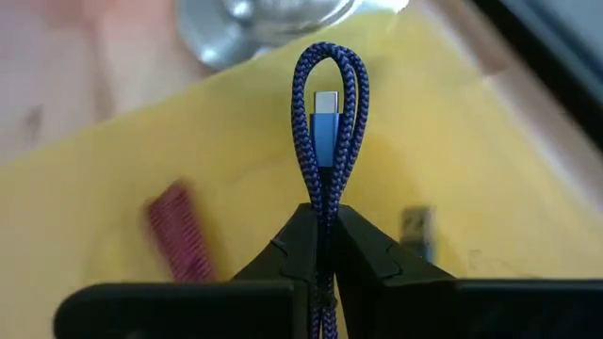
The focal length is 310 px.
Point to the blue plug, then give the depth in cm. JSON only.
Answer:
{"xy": [325, 192], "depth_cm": 9.6}

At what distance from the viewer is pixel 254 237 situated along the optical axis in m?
0.148

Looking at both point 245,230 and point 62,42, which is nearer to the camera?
point 245,230

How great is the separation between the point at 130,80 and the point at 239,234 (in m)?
0.121

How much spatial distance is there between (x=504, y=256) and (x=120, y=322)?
154 millimetres

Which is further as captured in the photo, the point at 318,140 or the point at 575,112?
the point at 575,112

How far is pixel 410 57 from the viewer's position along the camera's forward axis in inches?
7.12

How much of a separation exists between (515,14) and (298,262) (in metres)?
0.196

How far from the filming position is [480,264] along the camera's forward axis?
13.7cm

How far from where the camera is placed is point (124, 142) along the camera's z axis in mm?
173

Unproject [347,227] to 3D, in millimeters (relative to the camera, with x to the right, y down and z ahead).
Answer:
(13, 16, 84)

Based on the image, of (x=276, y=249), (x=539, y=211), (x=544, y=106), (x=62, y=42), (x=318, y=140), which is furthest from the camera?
(x=62, y=42)

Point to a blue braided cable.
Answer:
(329, 94)

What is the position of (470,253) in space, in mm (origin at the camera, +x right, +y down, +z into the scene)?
(79, 38, 139)

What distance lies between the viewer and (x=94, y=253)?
150 mm

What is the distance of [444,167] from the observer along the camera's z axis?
15.5cm

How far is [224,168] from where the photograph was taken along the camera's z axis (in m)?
0.162

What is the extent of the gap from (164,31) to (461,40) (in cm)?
18.9

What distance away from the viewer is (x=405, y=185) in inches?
6.03
